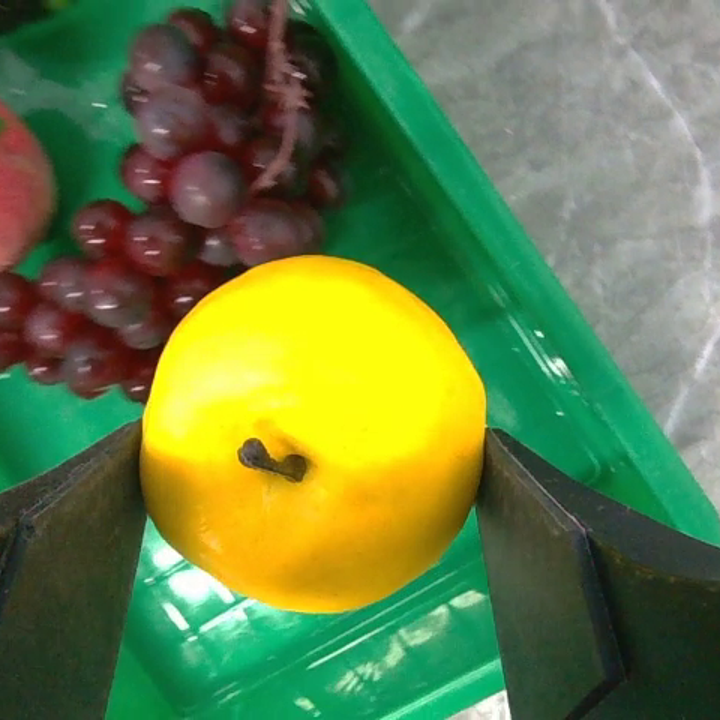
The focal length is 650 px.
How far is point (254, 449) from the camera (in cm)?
11.5
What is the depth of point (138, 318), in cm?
19.4
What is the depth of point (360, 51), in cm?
17.4
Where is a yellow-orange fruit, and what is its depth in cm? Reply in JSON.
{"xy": [314, 428], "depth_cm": 11.9}
